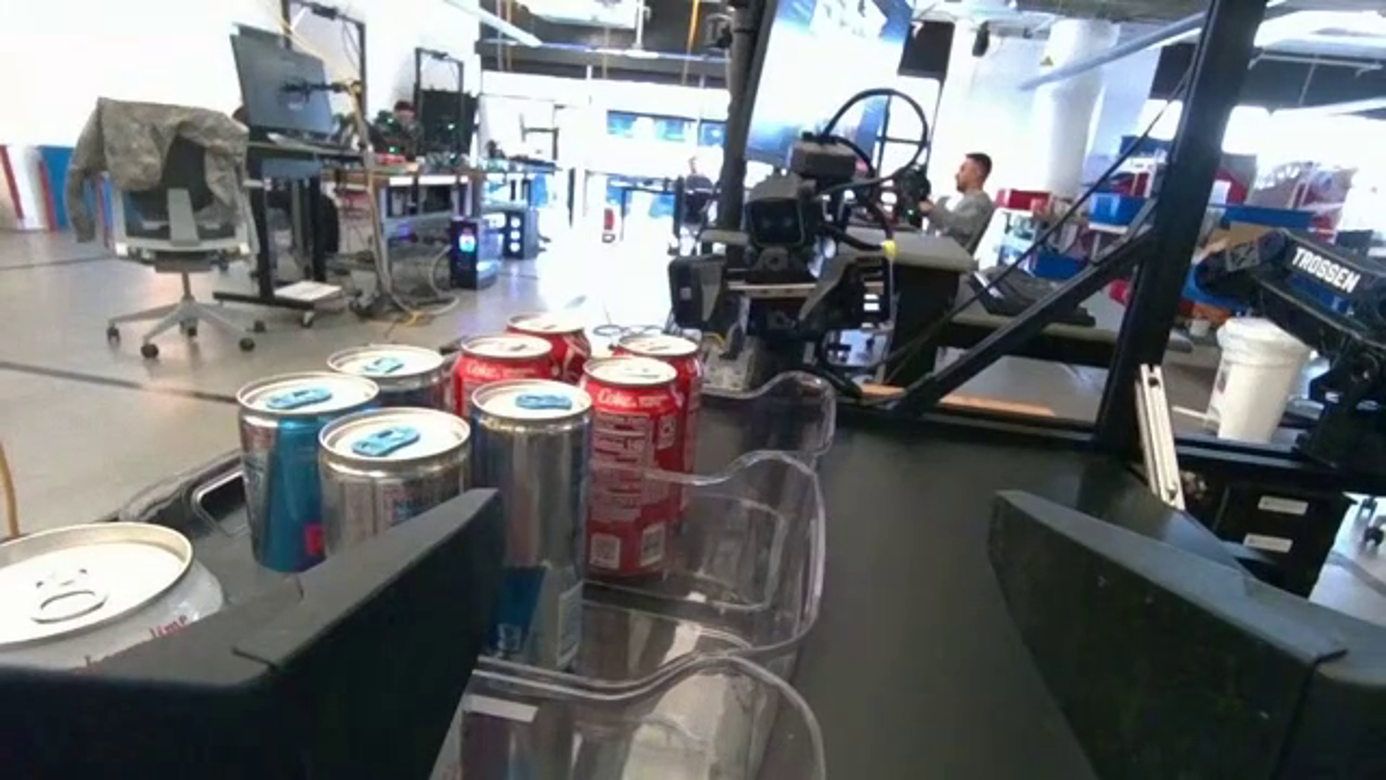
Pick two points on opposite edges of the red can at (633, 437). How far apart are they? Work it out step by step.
Actual size: about 12.9 cm
Opposite edges: (631, 356), (637, 572)
Size in pixels = sqrt((637 - 631)^2 + (572 - 356)^2) = 216 px
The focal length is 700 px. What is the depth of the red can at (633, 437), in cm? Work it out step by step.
Depth = focal length * actual size / size in pixels = 700 * 12.9 / 216 = 41.8 cm
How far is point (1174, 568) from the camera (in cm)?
7.6
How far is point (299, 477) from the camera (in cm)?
27.2
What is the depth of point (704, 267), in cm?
56.7
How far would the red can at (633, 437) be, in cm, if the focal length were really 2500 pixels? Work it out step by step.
Depth = focal length * actual size / size in pixels = 2500 * 12.9 / 216 = 149.3 cm
